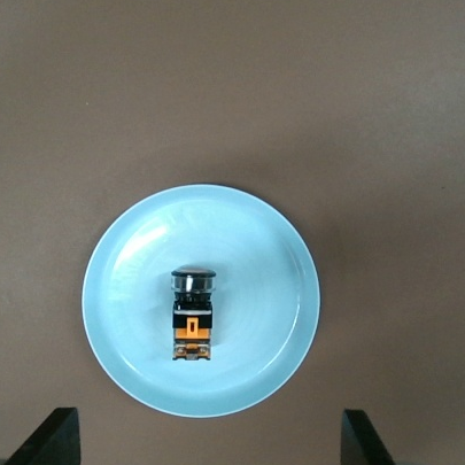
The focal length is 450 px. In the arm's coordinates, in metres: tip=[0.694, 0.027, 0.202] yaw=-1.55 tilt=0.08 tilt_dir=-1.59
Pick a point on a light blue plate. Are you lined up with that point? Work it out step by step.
Light blue plate: pixel (221, 229)
Where the gripper would land: (207, 328)
Error right in the picture ≈ 0.013 m
Error up in the picture ≈ 0.074 m
Picture right, in the arm's axes = (cos(yaw), sin(yaw)) = (cos(-1.55), sin(-1.55)) = (0.021, -1.000)
Picture up, in the arm's axes = (-sin(yaw), cos(yaw)) = (1.000, 0.021)
Move = error right × picture right + error up × picture up = 0.013 × (0.021, -1.000) + 0.074 × (1.000, 0.021) = (0.074, -0.011) m
Target = tip + move = (0.694, 0.027) + (0.074, -0.011) = (0.768, 0.016) m
Distance to move = √(0.074² + (-0.011)²) = 0.075 m
Lined up (within 0.02 m)? 0.075 ≥ 0.02, so no
